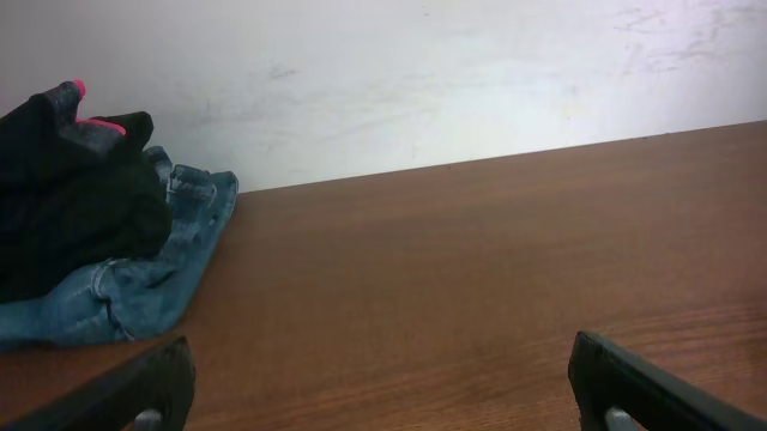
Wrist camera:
Query: Tell me whether the jeans at <121, 299> sits left of the fingers.
Result: Yes
Query: would 10 cm of forward travel leave the gripper short of the black fabric at <84, 207>
Result: Yes
Query: In the direction the fingers point, how far is the jeans at <121, 299> ahead of the jaws?
Result: 19.6 cm
